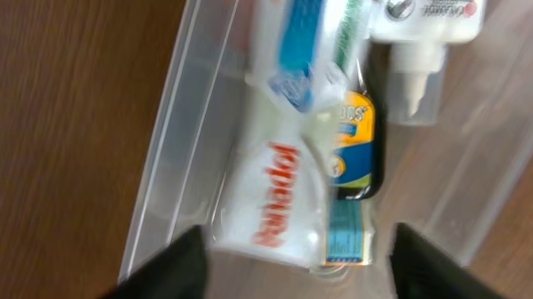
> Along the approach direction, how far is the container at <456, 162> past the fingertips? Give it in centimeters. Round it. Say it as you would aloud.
eleven centimetres
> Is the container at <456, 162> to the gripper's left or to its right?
right
